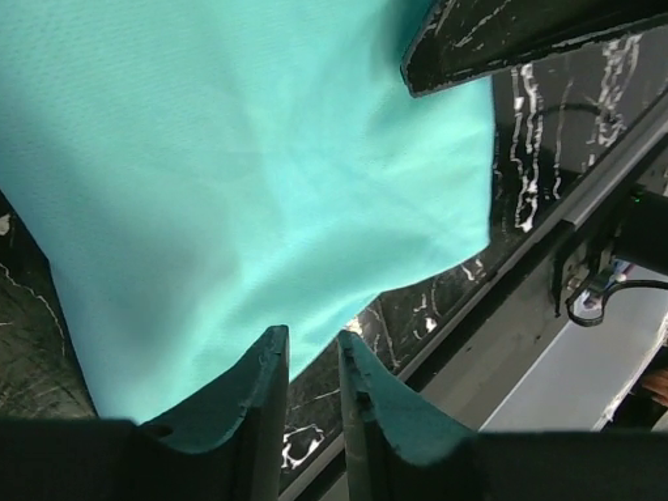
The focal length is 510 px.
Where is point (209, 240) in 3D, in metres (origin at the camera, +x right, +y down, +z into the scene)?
(-0.039, -0.003, 0.160)

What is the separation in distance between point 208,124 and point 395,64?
2.93 inches

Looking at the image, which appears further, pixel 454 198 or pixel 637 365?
pixel 637 365

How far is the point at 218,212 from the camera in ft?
0.522

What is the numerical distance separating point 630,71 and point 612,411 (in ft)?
2.129

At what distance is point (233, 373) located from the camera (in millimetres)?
102

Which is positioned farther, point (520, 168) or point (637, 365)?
point (637, 365)

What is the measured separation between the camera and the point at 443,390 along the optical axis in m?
0.356

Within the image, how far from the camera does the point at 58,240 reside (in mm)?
134

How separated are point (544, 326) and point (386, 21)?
34.6 centimetres

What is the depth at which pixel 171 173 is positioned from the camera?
14.3cm

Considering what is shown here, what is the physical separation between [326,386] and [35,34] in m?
0.201

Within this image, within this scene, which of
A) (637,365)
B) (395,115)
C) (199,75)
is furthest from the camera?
(637,365)

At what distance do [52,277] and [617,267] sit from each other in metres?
0.469

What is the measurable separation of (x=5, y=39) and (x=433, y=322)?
260 mm

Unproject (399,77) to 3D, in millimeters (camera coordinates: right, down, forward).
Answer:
(23, -62, 186)

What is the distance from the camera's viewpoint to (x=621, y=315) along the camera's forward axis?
0.627 meters

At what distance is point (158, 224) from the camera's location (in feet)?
0.479

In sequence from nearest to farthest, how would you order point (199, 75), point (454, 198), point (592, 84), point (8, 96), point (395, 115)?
point (8, 96)
point (199, 75)
point (395, 115)
point (454, 198)
point (592, 84)

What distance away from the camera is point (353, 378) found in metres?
0.103

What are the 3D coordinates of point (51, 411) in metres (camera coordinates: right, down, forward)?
(-0.092, 0.053, 0.161)

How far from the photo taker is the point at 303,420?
25.9cm

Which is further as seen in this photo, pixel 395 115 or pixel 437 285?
pixel 437 285
